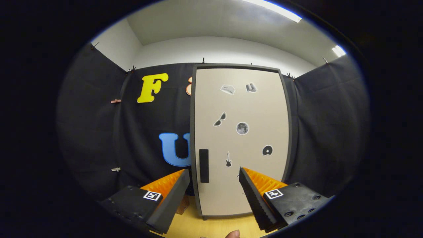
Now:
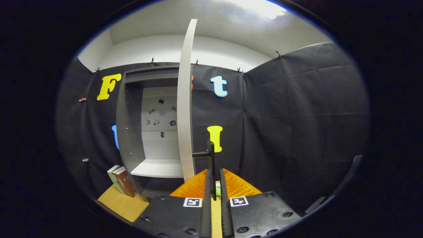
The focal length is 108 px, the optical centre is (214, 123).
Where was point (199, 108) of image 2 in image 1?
hidden
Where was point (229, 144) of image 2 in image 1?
hidden
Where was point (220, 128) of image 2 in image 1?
hidden
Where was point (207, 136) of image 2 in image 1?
hidden
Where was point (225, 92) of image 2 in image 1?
hidden
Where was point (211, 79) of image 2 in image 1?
hidden
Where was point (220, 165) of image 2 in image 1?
hidden
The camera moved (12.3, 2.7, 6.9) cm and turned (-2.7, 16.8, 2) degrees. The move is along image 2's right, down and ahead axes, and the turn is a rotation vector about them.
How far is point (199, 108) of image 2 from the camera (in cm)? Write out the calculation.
In image 1: hidden, so can't triangulate
Depth ≈ 108.6 cm
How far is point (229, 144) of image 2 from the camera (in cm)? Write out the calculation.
In image 1: hidden, so can't triangulate
Depth ≈ 120.9 cm
